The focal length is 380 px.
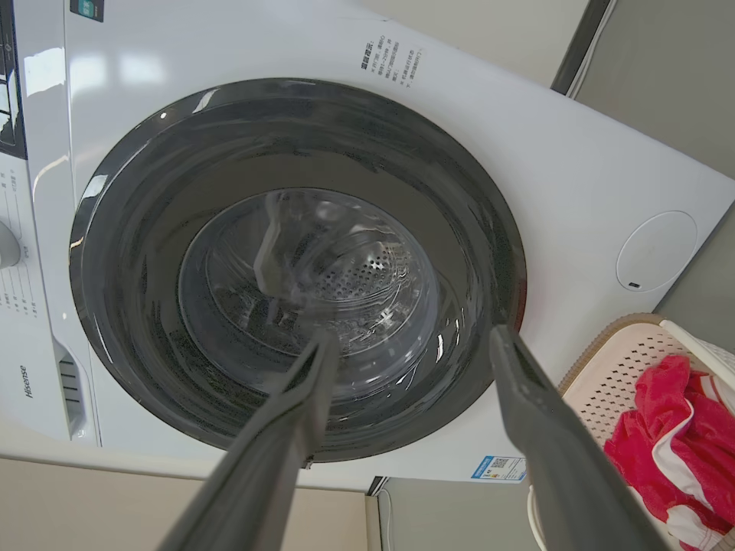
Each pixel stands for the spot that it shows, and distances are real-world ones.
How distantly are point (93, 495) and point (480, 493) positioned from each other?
4.231 feet

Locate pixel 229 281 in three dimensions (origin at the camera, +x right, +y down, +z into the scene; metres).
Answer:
(-0.172, 0.008, 0.498)

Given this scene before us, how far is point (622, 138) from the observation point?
396mm

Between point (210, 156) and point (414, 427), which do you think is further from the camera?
point (414, 427)

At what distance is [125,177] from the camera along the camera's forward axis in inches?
15.82

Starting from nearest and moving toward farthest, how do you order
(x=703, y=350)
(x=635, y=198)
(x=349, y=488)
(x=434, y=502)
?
(x=703, y=350)
(x=635, y=198)
(x=434, y=502)
(x=349, y=488)

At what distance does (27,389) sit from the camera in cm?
59.5

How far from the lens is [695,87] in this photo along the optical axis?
0.54 meters

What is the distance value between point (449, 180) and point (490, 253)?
102 mm

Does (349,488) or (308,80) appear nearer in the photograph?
(308,80)

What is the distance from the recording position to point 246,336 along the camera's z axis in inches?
21.09

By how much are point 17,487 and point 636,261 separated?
184.7 cm

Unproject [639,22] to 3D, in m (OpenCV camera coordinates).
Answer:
(0.525, -0.494, 0.695)

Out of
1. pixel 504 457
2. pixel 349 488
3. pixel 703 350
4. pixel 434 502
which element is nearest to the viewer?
pixel 703 350

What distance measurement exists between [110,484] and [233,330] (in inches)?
49.17

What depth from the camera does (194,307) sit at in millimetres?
490

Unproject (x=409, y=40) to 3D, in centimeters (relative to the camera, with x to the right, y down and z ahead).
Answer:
(3.9, -21.3, 35.3)

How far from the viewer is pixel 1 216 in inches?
19.26

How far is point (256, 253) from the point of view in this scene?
484 millimetres

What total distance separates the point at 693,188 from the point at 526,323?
263 millimetres

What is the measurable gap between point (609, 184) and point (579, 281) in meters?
0.13

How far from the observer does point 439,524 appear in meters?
0.98

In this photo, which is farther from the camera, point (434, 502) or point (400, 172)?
point (434, 502)
